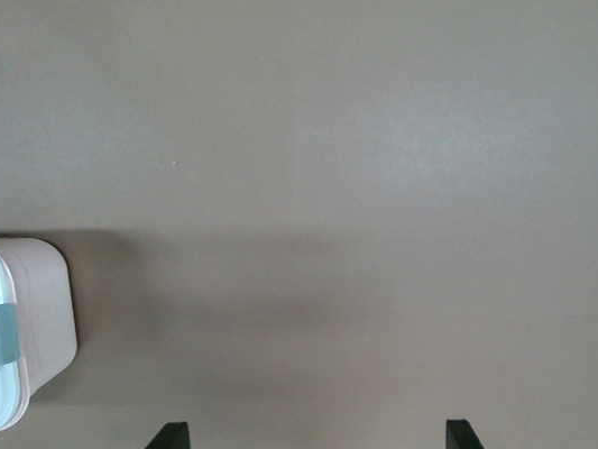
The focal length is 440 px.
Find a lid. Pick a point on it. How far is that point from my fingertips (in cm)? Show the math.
Where the fingertips would meet: at (318, 429), depth: about 16.4 cm
Lid: at (1, 320), depth: about 47.0 cm
Ahead = object depth - fingertip depth = 47.0 - 16.4 = 30.6 cm
Right of the fingertips: about -36.7 cm
Down from the fingertips: about -0.6 cm
Straight-line distance = sqrt(ahead^2 + right^2 + down^2) = sqrt(30.6^2 + (-36.7)^2 + (-0.6)^2) = 47.8 cm
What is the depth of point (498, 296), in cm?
59.2
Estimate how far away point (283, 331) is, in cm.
61.7
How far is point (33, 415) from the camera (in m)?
0.667
